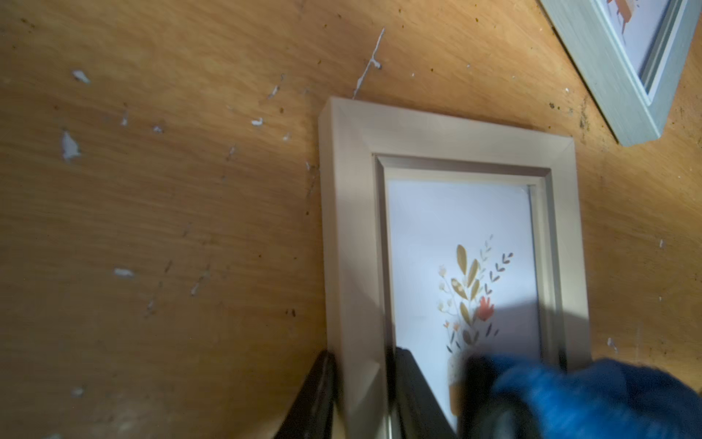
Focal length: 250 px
1. How far away from the viewer does the spot at pixel (408,247) sit?
10.7 centimetres
2. How far away from the viewer does the spot at pixel (338,410) sit?
8.2 centimetres
3. How far away from the viewer does the spot at pixel (293,203) sit?
9.7 centimetres
4. How far away from the viewer does the spot at pixel (262,34) sit?
9.5 centimetres
5. How far away from the viewer does the spot at pixel (244,92) sit?
9.2 centimetres
6. How far away from the viewer does the spot at pixel (165,338) sit?
8.0 centimetres
7. Judging from the image, how far is the spot at pixel (165,338) from the spot at pixel (338,410)?
6.1 centimetres
